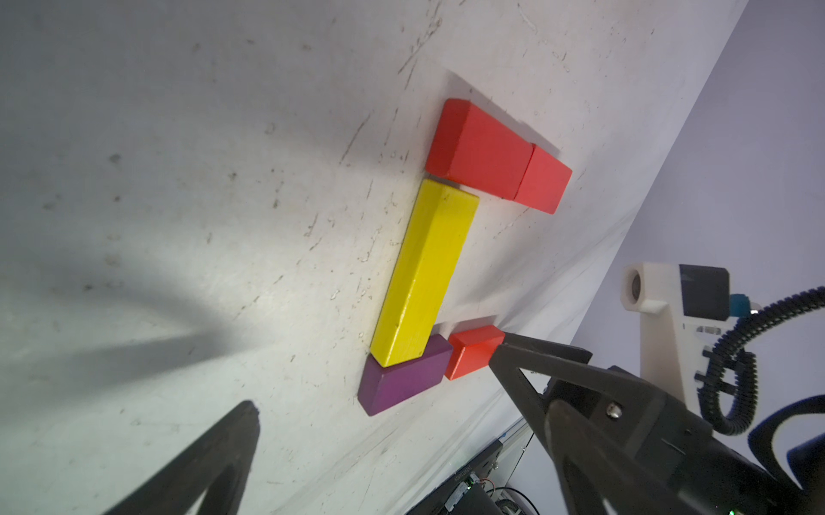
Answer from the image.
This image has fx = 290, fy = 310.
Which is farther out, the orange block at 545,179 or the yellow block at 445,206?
The orange block.
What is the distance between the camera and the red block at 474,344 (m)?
Roughly 0.205 m.
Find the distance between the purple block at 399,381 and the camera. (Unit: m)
Roughly 0.161 m.
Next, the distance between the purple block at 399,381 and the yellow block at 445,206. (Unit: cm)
Roughly 9.5 cm.
